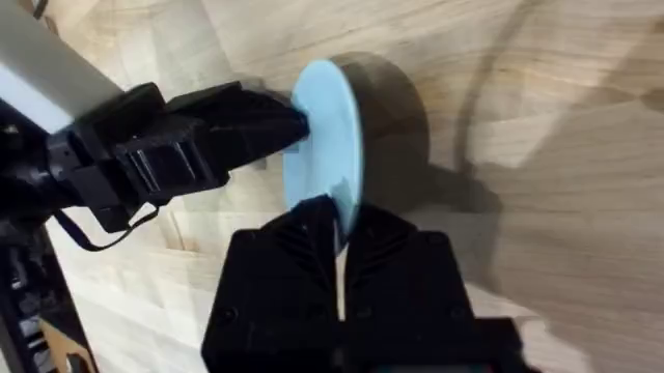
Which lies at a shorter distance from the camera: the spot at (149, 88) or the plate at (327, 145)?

The plate at (327, 145).

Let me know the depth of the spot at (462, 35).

17.9 centimeters.

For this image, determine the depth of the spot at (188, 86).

33.1 centimeters.

